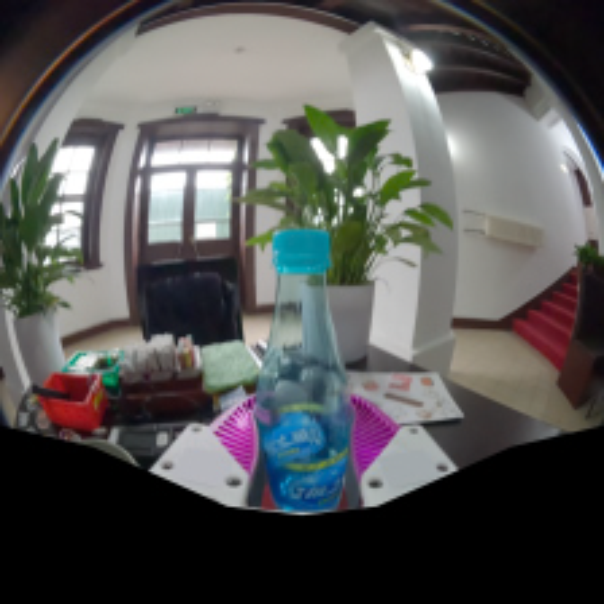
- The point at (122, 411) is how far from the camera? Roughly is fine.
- 0.23 m
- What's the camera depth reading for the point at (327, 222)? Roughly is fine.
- 0.46 m
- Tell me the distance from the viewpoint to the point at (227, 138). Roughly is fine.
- 2.92 m
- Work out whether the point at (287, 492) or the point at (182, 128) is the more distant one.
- the point at (182, 128)
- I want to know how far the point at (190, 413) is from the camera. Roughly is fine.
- 0.27 m
